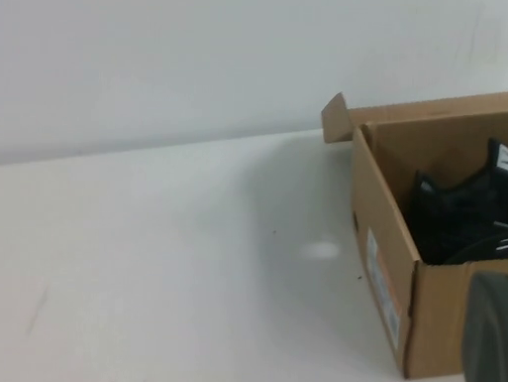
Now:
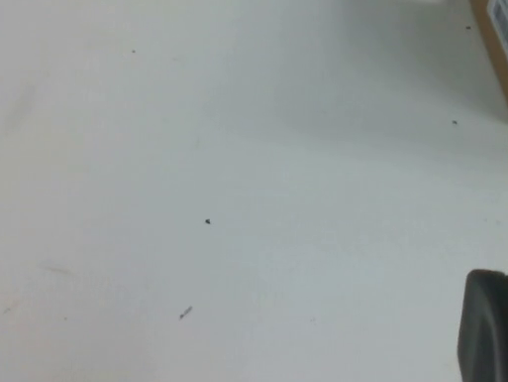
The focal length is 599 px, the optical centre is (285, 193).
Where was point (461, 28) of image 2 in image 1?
[354, 279]
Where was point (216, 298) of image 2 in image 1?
out of view
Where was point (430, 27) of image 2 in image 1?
[331, 283]
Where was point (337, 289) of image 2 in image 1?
out of view
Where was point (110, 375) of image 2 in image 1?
out of view
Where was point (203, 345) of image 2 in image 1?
out of view
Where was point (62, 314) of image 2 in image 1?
out of view
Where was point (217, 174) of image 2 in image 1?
out of view
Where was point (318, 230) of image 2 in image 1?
out of view
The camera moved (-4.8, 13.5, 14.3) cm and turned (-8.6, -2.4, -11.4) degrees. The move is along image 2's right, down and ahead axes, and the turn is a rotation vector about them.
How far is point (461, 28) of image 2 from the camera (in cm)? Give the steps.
Match in image 1: (354, 279)
Lens distortion: small
With the camera's turn undone = (354, 279) rotated by (8.6, 2.4, 11.4) degrees = (369, 204)
Shift in y = 204 - 28 = 176 px
Pixels from centre = 204 - 193 = 11 px
Depth = (focal length · move down - pixels from centre · move ahead) / shift = (599 · 13.5 - 11 · 14.3) / 176 = (8086.5 - 157.3) / 176 = 7929.2 / 176 = 45.1 cm
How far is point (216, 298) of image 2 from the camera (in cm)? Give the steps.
Match in image 1: out of view, so can't triangulate
Depth ≈ 25.9 cm
